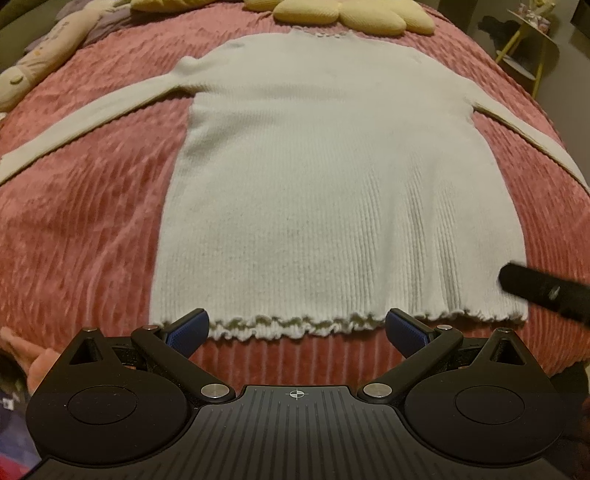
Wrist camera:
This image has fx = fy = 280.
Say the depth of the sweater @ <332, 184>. ~9.7 inches
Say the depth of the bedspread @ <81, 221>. ~9.1 inches
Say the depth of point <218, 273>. ~8.2 inches
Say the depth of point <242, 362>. ~7.4 inches
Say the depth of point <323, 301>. ~8.2 inches
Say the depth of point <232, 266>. ~8.3 inches
